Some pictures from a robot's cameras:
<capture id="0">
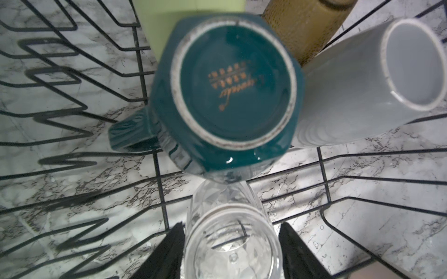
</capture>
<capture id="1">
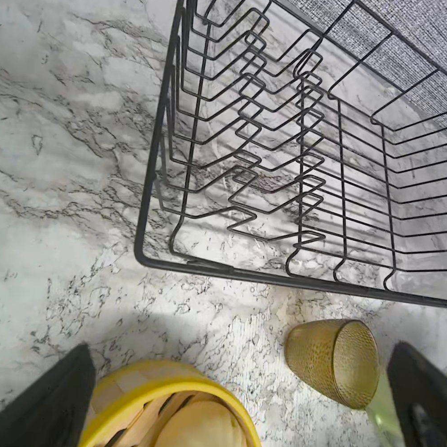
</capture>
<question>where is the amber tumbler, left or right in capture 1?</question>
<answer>right</answer>
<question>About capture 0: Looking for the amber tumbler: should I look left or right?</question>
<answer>right</answer>
